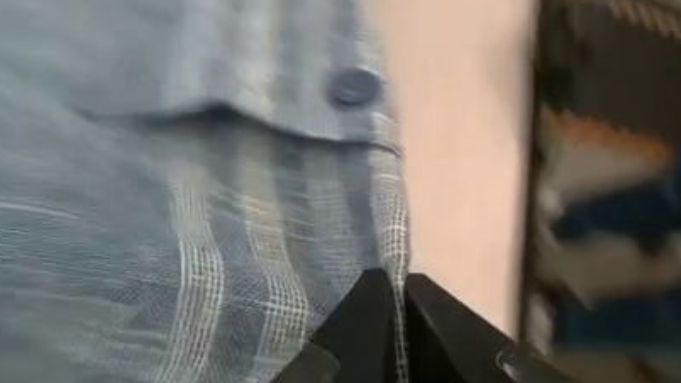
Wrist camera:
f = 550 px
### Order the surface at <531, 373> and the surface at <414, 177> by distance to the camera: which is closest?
Out of the surface at <531, 373> and the surface at <414, 177>, closest to the camera is the surface at <531, 373>.

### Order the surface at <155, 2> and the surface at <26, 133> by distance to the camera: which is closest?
Out of the surface at <155, 2> and the surface at <26, 133>, closest to the camera is the surface at <26, 133>.

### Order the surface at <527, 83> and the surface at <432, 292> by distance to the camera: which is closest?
Out of the surface at <527, 83> and the surface at <432, 292>, closest to the camera is the surface at <432, 292>.

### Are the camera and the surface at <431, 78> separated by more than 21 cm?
Yes.

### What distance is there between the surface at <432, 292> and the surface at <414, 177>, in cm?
The straight-line distance between the surface at <432, 292> and the surface at <414, 177> is 29.3 cm.

